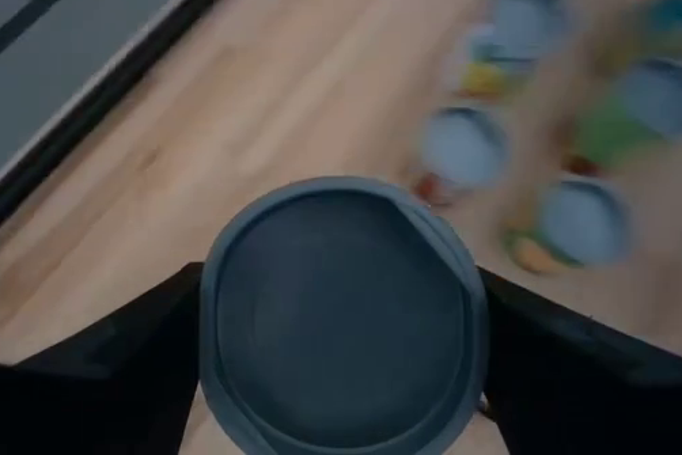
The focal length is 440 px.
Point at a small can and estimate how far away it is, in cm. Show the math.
Location: (651, 110)
Opposite edges: (616, 82), (643, 148)
Apparent size = sqrt((643 - 616)^2 + (148 - 82)^2) = 71 px
Real size: about 5.3 cm
Depth = focal length * real size / apparent size = 440 * 5.3 / 71 = 32.8 cm
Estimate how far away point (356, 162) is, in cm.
41.1
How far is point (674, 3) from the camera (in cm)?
33.5
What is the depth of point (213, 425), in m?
0.35
